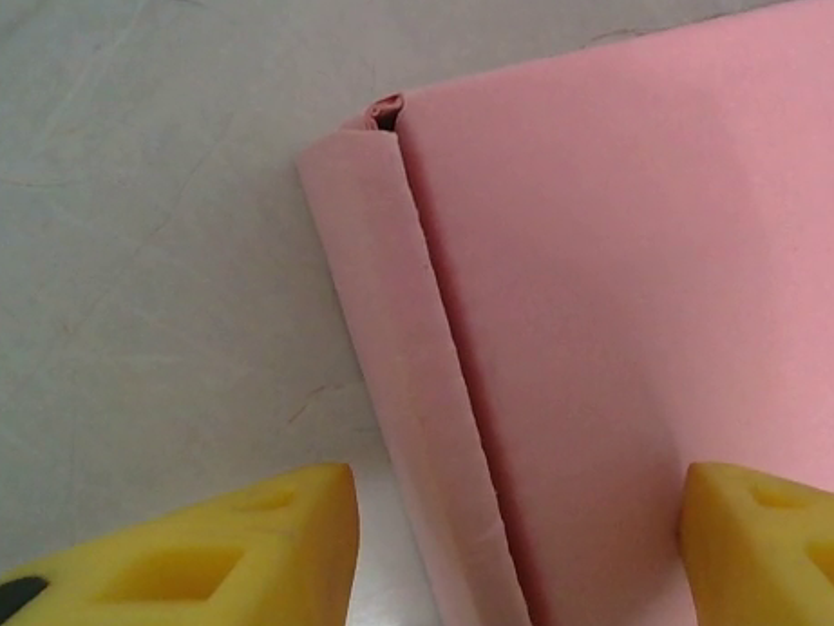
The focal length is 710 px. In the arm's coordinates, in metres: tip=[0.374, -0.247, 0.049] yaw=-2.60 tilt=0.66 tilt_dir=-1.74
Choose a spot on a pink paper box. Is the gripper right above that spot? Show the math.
Pink paper box: at (782, 239)
Spot straight below the gripper: (518, 502)
Error right in the picture ~ 0.036 m
Error up in the picture ~ 0.034 m
Picture right, in the arm's axes = (cos(yaw), sin(yaw)) = (cos(-2.60), sin(-2.60)) = (-0.857, -0.516)
Picture up, in the arm's axes = (-sin(yaw), cos(yaw)) = (0.516, -0.857)
Move = error right * picture right + error up * picture up = 0.036 * (-0.857, -0.516) + 0.034 * (0.516, -0.857) = (-0.013, -0.048) m
Target = tip + move = (0.374, -0.247) + (-0.013, -0.048) = (0.361, -0.295) m
Distance to move = sqrt((-0.013)**2 + (-0.048)**2) = 0.050 m
Lined up (within 0.02 m)? 0.050 >= 0.02, so no
